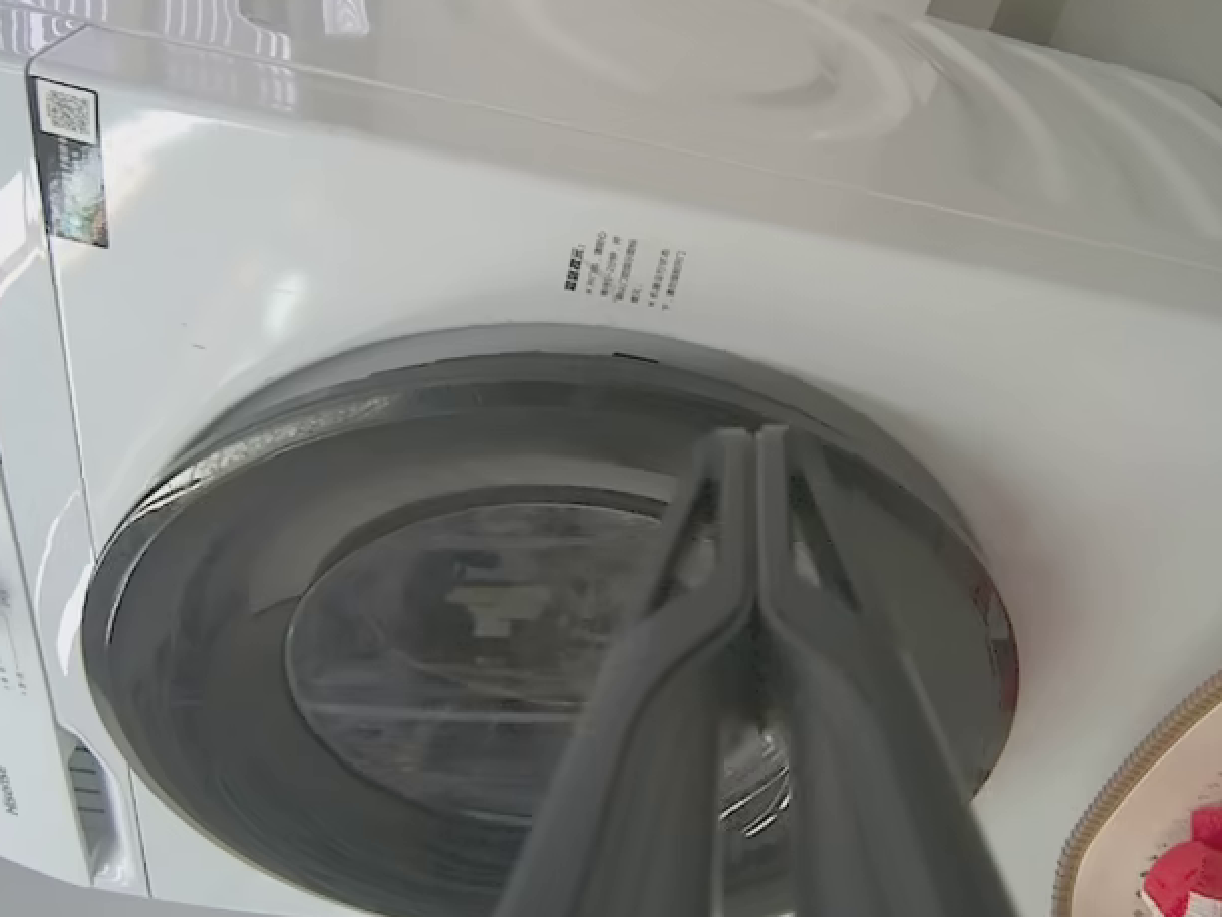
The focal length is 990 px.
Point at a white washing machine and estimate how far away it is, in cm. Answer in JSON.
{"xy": [336, 197], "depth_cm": 38.4}
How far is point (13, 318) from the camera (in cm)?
41.3
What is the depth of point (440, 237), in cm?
39.3
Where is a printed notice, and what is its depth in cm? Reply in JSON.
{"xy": [621, 267], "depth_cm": 39.9}
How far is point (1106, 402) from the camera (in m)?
0.440
